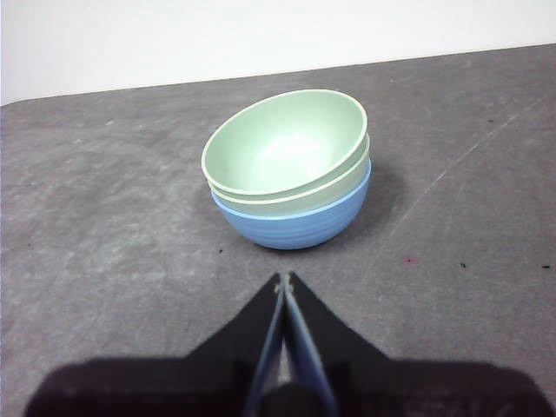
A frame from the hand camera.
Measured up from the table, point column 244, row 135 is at 0.070 m.
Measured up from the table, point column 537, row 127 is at 0.000 m.
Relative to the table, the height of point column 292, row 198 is 0.069 m.
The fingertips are 0.120 m off the table.
